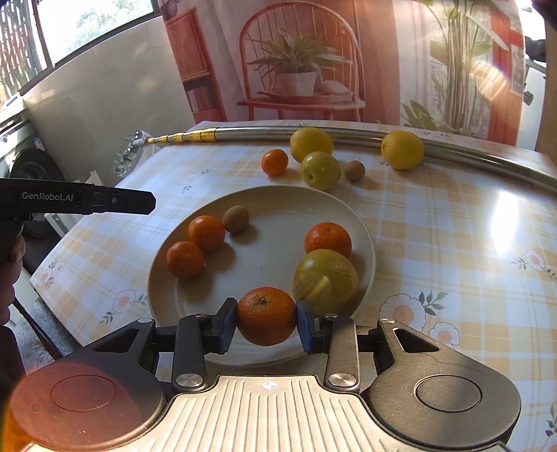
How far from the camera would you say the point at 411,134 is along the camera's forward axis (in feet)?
0.929

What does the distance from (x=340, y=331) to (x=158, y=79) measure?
1384 mm

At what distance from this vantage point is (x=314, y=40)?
1.937ft

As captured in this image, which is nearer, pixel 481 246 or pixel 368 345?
pixel 368 345

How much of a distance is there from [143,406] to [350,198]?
291 mm

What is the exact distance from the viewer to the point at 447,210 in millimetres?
244

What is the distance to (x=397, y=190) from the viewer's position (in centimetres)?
28.5

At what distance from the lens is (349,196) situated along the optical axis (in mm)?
294

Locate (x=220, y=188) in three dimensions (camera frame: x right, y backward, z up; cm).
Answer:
(-6.7, -36.0, 7.7)

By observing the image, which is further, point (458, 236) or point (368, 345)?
point (458, 236)

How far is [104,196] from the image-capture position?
151 millimetres

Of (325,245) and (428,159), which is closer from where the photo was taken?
(325,245)

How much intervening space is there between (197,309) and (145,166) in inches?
16.60

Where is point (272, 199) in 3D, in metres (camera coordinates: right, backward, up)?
(0.005, -0.285, 0.048)

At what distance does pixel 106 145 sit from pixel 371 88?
1293 mm

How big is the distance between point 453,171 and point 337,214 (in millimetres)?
217

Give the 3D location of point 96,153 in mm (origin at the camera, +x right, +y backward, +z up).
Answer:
(-940, -1144, 494)

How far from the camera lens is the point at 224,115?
947mm

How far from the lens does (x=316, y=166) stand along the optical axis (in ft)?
0.932

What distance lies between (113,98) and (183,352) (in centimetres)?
144.1

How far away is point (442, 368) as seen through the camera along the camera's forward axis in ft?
0.171

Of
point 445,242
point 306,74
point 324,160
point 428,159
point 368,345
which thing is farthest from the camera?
point 306,74

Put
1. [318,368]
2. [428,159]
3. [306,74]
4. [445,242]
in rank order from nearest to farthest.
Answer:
[318,368] → [445,242] → [428,159] → [306,74]
